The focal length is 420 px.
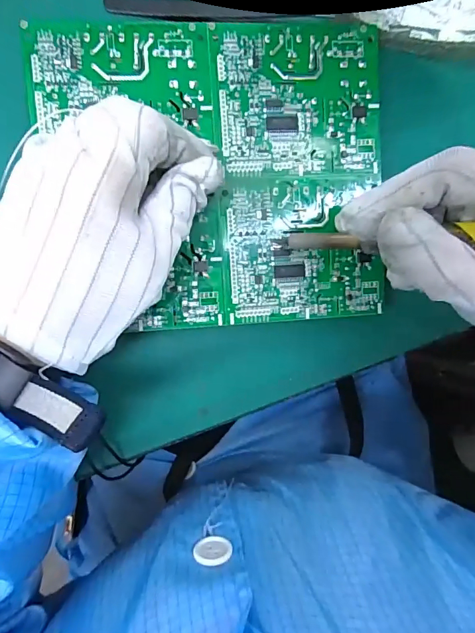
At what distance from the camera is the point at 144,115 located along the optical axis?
17.1 centimetres

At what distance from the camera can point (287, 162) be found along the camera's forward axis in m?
0.240

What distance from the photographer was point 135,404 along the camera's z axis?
0.869 feet

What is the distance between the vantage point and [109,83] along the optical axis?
226 millimetres

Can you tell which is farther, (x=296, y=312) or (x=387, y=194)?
(x=296, y=312)

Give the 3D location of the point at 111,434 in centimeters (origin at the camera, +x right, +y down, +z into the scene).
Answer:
(-7.9, 7.4, 26.1)

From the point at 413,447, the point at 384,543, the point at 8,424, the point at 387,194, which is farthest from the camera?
the point at 413,447

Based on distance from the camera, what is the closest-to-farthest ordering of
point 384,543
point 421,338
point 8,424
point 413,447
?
point 8,424, point 384,543, point 421,338, point 413,447

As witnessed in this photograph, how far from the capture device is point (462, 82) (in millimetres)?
274

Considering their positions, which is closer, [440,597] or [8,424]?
[8,424]

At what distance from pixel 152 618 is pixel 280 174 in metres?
0.231

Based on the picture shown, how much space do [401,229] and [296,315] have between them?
0.089m

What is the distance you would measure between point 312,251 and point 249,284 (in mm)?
42

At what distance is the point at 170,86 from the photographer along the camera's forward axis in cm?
23.0

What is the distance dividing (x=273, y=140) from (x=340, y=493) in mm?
218

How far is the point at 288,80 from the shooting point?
0.237 m

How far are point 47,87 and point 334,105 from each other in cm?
15.8

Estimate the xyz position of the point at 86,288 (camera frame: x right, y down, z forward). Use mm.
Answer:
(-60, -11, 167)

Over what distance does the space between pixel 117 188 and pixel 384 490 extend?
24.0 cm

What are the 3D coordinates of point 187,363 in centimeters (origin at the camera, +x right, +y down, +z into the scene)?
(-3.2, 3.0, 26.6)

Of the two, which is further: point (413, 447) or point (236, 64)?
point (413, 447)

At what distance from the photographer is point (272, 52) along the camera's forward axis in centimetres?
23.5

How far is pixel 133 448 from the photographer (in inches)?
10.50
